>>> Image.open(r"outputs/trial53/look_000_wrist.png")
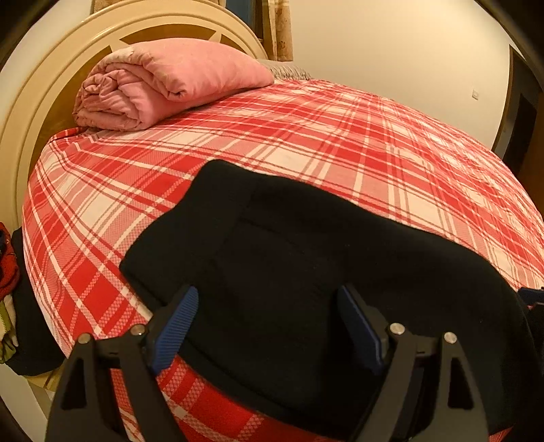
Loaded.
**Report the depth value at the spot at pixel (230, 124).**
about 0.29 metres

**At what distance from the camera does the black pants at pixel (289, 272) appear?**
about 0.11 metres

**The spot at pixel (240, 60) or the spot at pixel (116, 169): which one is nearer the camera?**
the spot at pixel (116, 169)

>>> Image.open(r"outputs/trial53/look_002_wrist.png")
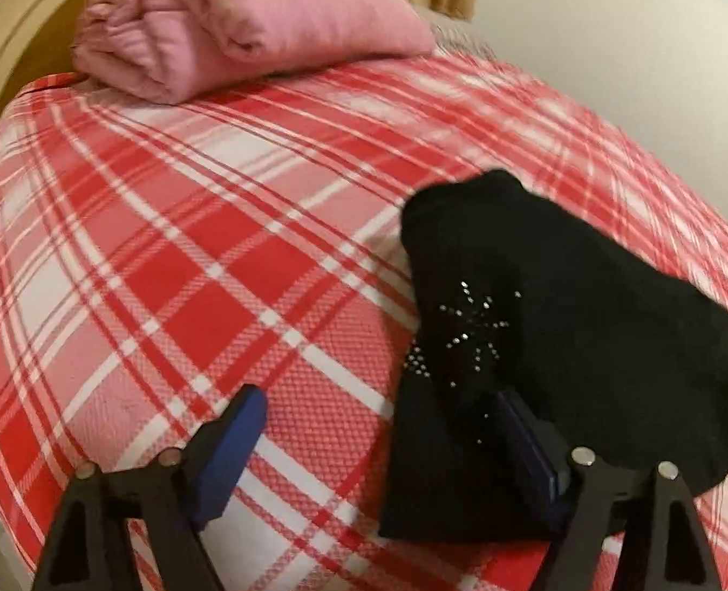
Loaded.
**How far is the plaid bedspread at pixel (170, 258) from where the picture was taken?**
about 0.14 metres

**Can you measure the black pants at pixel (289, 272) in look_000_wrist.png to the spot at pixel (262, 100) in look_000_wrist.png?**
about 0.45 metres

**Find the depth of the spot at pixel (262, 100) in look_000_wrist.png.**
about 0.41 metres

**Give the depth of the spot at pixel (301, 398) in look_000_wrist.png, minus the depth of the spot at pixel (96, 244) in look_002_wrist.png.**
-0.06 metres

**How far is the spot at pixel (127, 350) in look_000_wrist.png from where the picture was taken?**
about 0.05 metres

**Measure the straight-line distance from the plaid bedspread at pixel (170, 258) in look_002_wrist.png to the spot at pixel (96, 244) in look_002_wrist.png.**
about 0.05 metres

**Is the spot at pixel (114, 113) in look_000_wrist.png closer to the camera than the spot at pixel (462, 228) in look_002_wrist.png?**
no

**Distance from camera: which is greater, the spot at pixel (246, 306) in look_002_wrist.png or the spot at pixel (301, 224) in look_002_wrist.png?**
the spot at pixel (301, 224) in look_002_wrist.png

